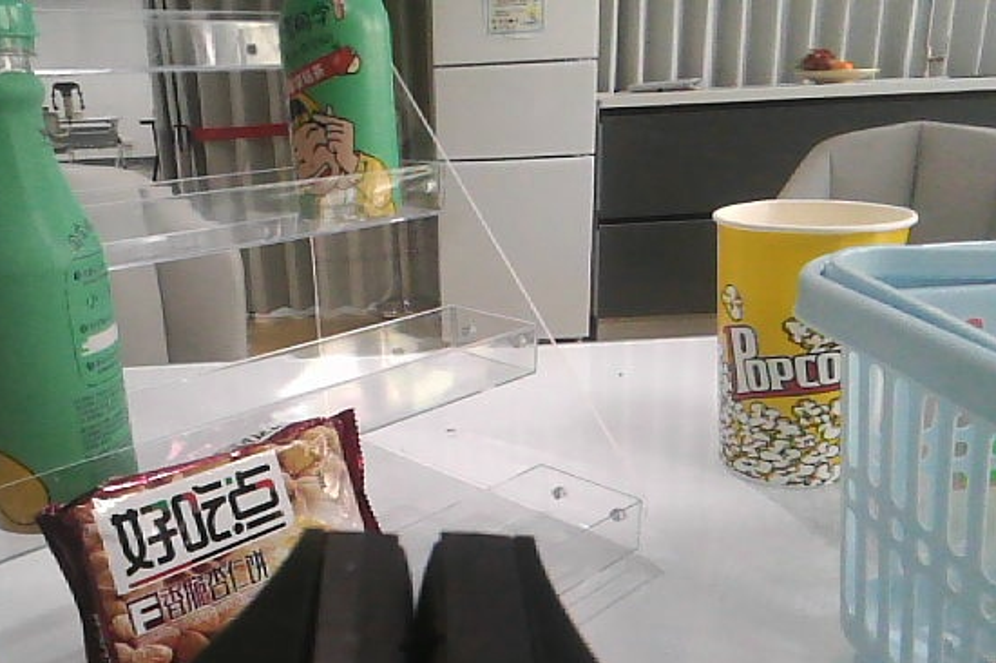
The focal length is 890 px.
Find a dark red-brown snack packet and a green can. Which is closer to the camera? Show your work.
Dark red-brown snack packet: pixel (167, 551), depth ≈ 35.0 cm
Green can: pixel (335, 40), depth ≈ 50.4 cm
Depths: 35.0 < 50.4
Closer to the camera: dark red-brown snack packet
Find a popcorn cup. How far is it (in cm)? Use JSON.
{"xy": [777, 366], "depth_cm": 57.6}
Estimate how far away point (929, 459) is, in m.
0.321
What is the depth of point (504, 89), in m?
3.273
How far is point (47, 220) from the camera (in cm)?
34.5
